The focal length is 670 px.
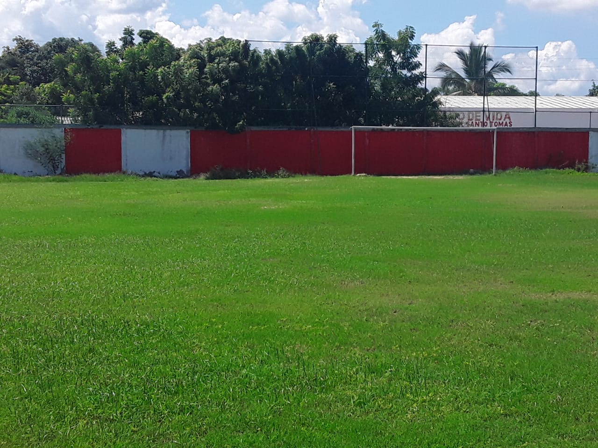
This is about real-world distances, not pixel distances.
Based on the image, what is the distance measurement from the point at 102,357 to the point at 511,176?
26567 millimetres

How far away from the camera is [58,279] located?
8148mm

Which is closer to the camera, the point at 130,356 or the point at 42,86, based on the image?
the point at 130,356

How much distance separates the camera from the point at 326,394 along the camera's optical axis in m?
4.75

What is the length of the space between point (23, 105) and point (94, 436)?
33183 mm

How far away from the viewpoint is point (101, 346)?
5676 millimetres

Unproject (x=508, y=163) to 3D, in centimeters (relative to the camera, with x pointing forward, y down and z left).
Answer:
(3416, -306, -1058)

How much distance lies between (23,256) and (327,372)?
6131 millimetres

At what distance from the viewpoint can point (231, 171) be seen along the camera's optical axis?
1278 inches

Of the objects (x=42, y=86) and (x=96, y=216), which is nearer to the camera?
(x=96, y=216)

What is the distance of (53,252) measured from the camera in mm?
10023

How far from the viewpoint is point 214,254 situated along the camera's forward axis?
9922 mm

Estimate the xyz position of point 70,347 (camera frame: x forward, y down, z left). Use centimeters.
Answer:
(562, 103, 190)

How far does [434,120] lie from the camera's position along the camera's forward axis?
119ft

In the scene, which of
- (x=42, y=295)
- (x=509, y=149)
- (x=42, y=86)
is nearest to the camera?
(x=42, y=295)

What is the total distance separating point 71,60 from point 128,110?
17.1 ft

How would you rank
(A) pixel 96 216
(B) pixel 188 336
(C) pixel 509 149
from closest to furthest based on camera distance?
(B) pixel 188 336 < (A) pixel 96 216 < (C) pixel 509 149

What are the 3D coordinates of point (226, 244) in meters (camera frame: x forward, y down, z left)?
(10.74, 0.33, 1.16)

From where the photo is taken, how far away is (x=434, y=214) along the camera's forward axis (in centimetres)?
1495

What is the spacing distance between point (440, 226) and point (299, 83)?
2342 centimetres

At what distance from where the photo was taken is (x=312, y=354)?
18.0 feet

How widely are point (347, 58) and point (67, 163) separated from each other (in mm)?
15278

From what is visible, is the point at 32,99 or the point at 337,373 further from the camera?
the point at 32,99
